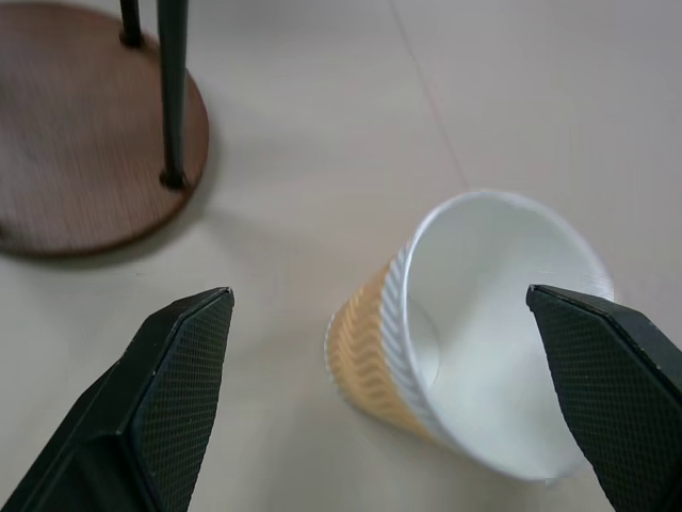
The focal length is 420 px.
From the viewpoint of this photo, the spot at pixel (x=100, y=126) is 17 cm away.
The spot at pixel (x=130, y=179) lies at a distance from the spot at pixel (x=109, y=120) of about 3 cm.
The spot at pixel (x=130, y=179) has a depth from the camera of 17 cm.
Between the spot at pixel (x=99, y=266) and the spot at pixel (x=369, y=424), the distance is 13 cm.
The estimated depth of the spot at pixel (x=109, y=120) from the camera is 17 cm.
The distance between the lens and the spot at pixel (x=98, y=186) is 16 cm.
